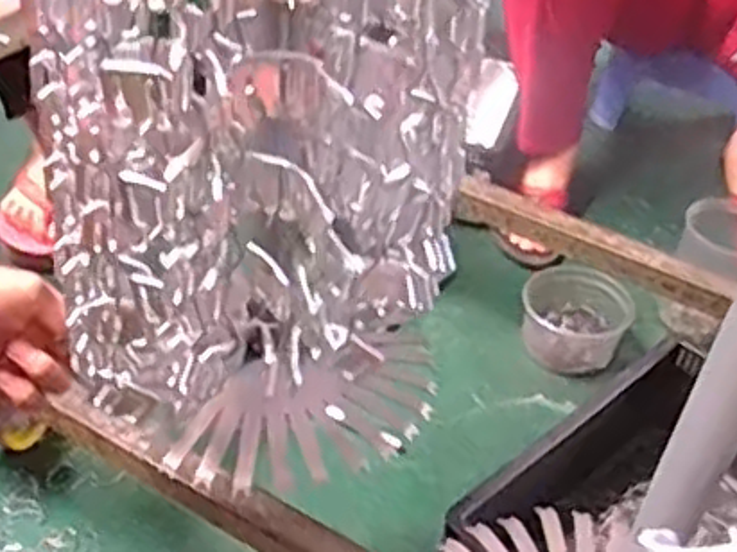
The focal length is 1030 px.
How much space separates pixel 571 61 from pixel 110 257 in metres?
0.855

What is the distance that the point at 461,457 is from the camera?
1.004 m

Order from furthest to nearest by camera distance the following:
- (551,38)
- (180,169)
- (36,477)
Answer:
1. (551,38)
2. (36,477)
3. (180,169)

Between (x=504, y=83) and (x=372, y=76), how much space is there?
99.7 cm

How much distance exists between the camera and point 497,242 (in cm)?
124.9

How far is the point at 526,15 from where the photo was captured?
1201 mm

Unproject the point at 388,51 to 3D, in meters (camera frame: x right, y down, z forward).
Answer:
(0.008, -0.093, 0.428)

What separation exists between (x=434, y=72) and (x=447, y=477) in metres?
0.572

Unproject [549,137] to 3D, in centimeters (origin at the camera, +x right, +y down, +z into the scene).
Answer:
(22.4, -17.2, 128.4)

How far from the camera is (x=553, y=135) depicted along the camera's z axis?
128.4cm

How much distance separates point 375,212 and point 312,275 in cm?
4.6

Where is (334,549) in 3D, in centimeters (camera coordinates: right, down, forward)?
(-2.4, 19.0, 71.9)

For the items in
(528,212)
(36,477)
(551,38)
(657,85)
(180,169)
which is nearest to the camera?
(180,169)

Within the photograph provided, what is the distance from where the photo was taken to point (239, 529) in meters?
0.725

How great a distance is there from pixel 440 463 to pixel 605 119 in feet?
2.419

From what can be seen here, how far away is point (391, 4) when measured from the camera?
1.393 ft

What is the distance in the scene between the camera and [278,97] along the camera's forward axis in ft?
1.389

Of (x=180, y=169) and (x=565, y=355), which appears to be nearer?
(x=180, y=169)

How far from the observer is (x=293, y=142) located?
442 mm

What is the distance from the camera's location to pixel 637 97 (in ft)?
4.955

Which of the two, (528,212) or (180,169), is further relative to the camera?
(528,212)

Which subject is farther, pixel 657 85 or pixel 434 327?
pixel 657 85

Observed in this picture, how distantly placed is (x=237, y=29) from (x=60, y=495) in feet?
2.046
